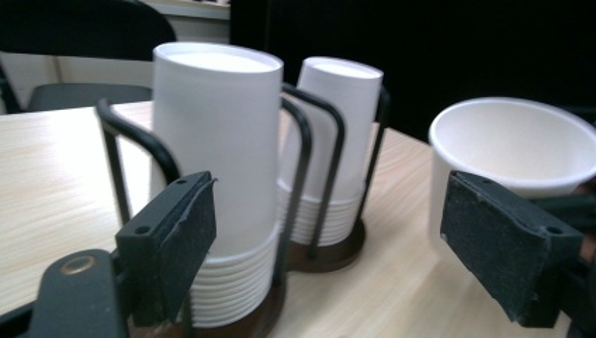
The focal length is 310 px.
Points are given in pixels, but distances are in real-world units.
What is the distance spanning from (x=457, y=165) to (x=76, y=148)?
368mm

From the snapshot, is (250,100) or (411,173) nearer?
(250,100)

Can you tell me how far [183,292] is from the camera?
7.6 cm

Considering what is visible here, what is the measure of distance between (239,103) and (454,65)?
792 mm

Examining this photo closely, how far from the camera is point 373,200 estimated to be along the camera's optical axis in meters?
0.338

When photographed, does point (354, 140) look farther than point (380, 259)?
No

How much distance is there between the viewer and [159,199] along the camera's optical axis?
0.258ft

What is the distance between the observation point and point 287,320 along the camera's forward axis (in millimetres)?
197

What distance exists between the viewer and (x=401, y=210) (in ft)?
1.083

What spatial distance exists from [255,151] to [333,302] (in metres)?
0.137

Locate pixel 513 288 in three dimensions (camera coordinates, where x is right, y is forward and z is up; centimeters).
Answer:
(4.9, 6.9, -2.7)

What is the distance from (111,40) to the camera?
82.6cm

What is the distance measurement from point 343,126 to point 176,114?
96 millimetres

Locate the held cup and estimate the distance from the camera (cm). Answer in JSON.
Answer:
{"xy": [513, 148], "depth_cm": 18.4}

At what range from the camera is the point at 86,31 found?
0.785 metres

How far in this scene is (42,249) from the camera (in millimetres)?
211

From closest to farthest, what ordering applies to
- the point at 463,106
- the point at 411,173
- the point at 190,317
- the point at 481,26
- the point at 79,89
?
1. the point at 190,317
2. the point at 463,106
3. the point at 411,173
4. the point at 481,26
5. the point at 79,89

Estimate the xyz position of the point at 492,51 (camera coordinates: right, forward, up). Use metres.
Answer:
(0.440, 0.686, 0.267)
